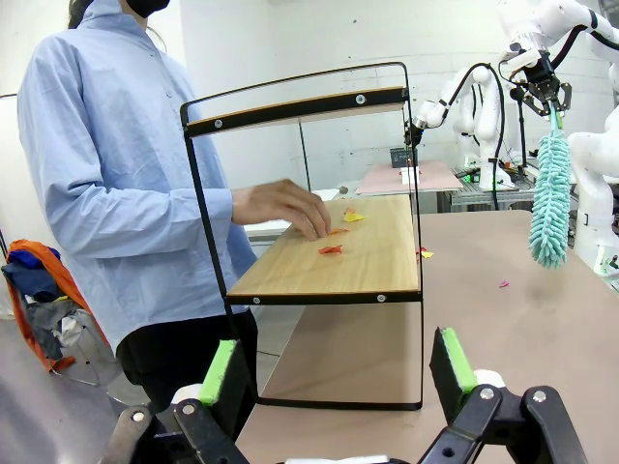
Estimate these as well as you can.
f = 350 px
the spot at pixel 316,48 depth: 303.9cm
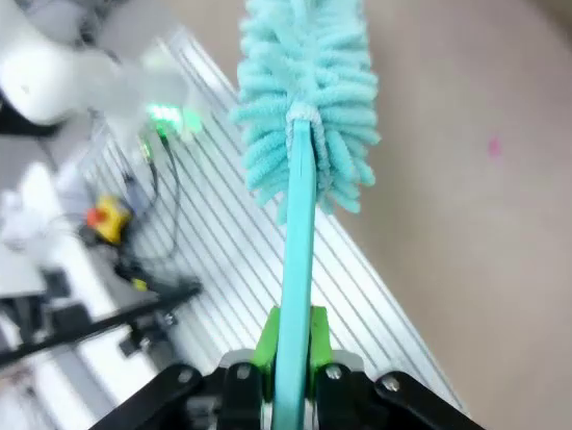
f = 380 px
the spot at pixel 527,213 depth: 39.1cm
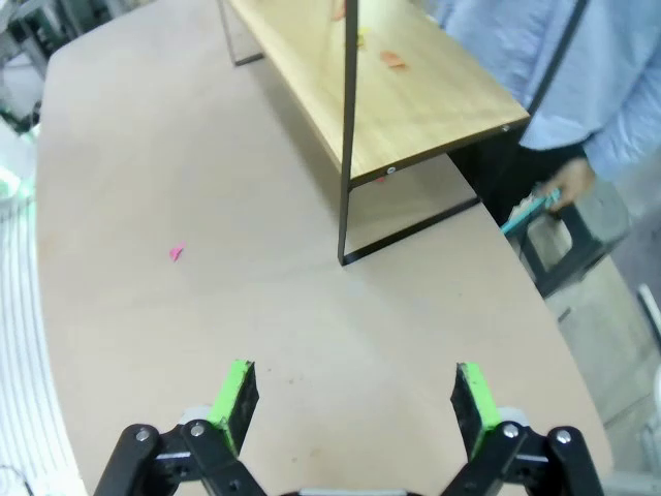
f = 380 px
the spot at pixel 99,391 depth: 39.5cm
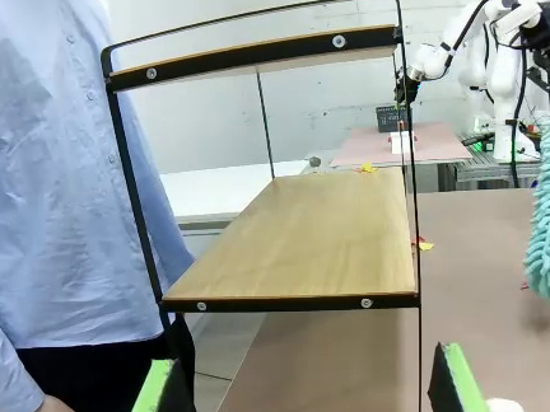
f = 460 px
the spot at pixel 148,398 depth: 11.7cm
